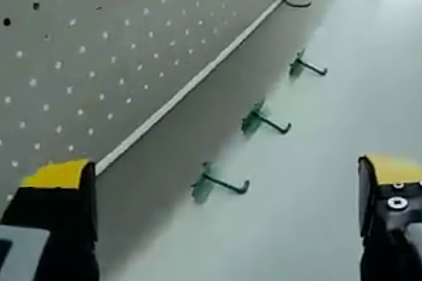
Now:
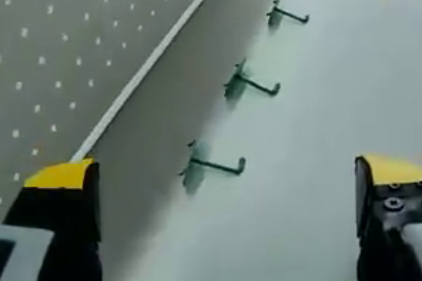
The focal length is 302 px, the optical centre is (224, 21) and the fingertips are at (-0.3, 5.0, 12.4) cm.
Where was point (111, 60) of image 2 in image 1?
[132, 99]
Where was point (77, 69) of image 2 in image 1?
[99, 102]
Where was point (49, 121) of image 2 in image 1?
[67, 142]
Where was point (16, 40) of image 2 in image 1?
[49, 70]
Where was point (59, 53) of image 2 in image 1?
[85, 86]
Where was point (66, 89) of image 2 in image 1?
[87, 117]
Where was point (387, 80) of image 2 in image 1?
[390, 130]
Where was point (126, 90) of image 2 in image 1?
[143, 126]
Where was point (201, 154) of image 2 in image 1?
[213, 172]
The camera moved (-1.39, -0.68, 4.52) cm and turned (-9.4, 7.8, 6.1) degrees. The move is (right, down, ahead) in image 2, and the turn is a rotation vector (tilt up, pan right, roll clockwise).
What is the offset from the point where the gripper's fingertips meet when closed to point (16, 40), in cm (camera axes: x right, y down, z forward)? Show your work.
Same point in image 1: (49, 70)
Lens distortion: too large to triangulate
Depth ≈ 16.2 cm
Right of the camera ≈ -13.5 cm
Down from the camera ≈ 1.2 cm
Offset = (right, down, depth) − fingertips = (-13.5, 1.2, 16.2) − (-0.3, 5.0, 12.4) = (-13.2, -3.8, 3.8) cm
Between the fingers? no
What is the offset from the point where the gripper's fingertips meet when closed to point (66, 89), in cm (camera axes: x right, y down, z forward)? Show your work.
Same point in image 1: (87, 117)
Lens distortion: too large to triangulate
Depth ≈ 20.9 cm
Right of the camera ≈ -12.4 cm
Down from the camera ≈ 5.3 cm
Offset = (right, down, depth) − fingertips = (-12.4, 5.3, 20.9) − (-0.3, 5.0, 12.4) = (-12.1, 0.3, 8.5) cm
Between the fingers? no
